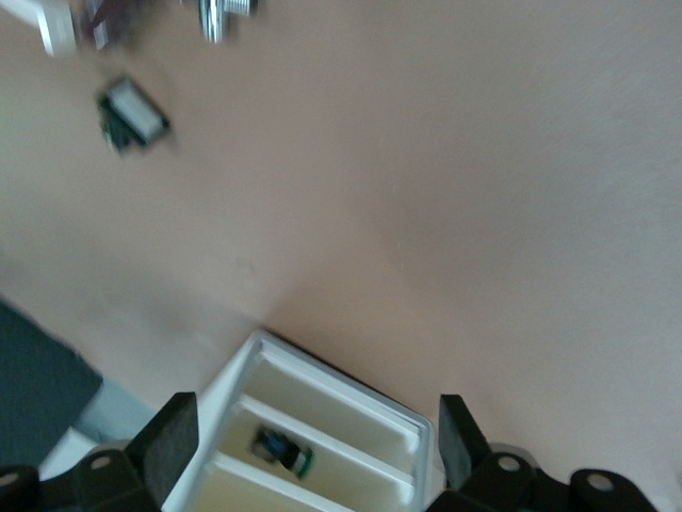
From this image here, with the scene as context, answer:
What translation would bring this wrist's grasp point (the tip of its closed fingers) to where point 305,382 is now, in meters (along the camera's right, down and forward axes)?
(-0.040, 0.095, 0.370)

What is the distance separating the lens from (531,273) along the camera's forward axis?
1.183 feet

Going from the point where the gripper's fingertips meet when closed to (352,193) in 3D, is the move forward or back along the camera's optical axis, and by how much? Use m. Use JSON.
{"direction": "forward", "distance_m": 0.189}

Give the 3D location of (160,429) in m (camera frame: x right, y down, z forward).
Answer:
(-0.055, 0.050, 0.122)

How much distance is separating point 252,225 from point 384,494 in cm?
38.1

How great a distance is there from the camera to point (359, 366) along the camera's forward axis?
1.752ft

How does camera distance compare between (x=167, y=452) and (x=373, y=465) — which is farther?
(x=373, y=465)

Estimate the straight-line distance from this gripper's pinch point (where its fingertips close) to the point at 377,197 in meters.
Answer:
0.221

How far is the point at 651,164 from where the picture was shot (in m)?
0.273

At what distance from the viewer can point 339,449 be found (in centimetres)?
49.9

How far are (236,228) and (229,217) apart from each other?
0.015 metres

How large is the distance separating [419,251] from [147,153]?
0.266m

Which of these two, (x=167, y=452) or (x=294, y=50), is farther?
(x=294, y=50)

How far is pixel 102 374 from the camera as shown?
2.556 ft

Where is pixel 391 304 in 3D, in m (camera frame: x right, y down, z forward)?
(0.050, 0.046, 0.436)

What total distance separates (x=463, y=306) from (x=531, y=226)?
0.114 metres

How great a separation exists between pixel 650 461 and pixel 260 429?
1.584 feet

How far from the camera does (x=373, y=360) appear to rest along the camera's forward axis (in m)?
0.516

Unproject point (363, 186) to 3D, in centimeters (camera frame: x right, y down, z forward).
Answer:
(1.6, -6.2, 34.5)

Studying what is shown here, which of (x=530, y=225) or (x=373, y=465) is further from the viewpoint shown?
(x=373, y=465)

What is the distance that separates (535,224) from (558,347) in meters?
0.159

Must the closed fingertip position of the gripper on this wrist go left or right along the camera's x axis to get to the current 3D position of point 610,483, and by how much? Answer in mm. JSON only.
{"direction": "right", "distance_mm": 72}

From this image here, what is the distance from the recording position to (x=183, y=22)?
290 mm

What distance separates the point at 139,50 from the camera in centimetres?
31.3

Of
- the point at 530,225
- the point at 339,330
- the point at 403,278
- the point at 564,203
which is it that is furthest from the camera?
the point at 339,330

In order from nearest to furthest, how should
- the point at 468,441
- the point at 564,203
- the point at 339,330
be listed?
the point at 468,441
the point at 564,203
the point at 339,330

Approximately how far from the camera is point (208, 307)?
0.529 meters
